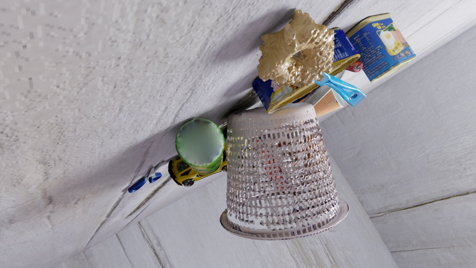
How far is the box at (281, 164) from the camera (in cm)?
89.4
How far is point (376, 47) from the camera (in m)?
0.504
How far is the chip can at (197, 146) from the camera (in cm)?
58.5
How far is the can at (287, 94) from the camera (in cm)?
48.2
